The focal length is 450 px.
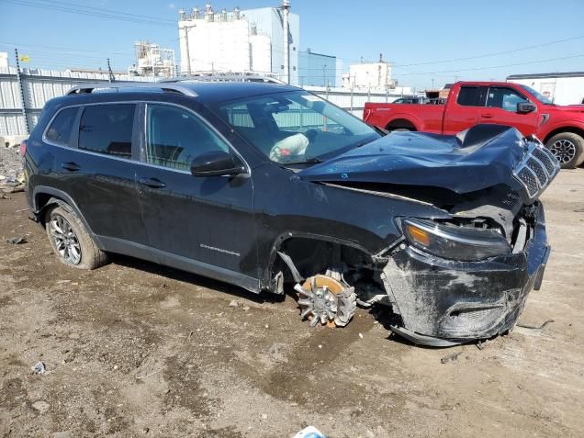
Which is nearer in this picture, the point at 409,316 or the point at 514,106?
the point at 409,316

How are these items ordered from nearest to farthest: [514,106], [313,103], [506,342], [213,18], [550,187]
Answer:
1. [506,342]
2. [313,103]
3. [550,187]
4. [514,106]
5. [213,18]

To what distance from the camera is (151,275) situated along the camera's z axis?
4.83 metres

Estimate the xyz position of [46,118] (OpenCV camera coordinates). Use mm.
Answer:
(-2619, -1067, 4841)

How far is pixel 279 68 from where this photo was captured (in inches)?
2351

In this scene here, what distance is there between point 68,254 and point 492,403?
176 inches

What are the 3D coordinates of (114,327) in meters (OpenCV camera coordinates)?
(-1.47, 0.90, 3.75)

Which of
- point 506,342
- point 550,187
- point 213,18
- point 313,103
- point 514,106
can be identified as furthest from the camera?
point 213,18

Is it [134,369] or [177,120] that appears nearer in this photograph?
[134,369]

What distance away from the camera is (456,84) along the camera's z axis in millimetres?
10800

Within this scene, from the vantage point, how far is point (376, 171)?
286cm

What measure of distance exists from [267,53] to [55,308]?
56.4 m

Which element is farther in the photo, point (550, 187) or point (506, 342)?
point (550, 187)

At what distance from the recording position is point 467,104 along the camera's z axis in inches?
419

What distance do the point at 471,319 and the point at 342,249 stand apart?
1.00 m

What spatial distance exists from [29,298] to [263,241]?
262 centimetres

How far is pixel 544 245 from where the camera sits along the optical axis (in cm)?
331

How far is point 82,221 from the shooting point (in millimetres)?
4602

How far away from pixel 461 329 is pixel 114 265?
3820 mm

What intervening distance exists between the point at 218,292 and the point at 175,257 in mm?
609

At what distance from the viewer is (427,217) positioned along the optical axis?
2725 millimetres

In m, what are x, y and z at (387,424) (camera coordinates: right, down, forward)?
(0.53, 1.14, 2.50)

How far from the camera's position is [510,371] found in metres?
2.91
